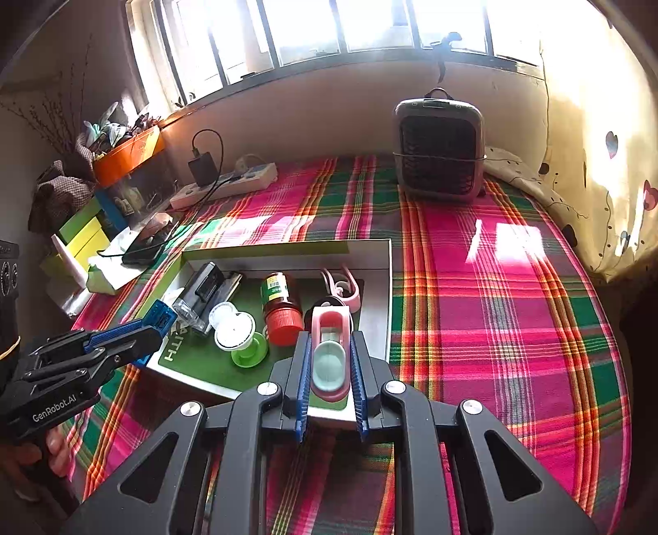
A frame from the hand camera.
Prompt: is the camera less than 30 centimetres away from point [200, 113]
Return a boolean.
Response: False

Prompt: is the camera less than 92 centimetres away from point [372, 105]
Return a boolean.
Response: True

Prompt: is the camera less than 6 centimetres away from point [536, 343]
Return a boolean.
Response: False

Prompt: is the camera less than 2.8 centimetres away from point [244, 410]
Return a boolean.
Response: False

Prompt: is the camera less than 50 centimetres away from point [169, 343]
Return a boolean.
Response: True

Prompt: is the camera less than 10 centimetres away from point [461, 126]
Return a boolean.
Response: False

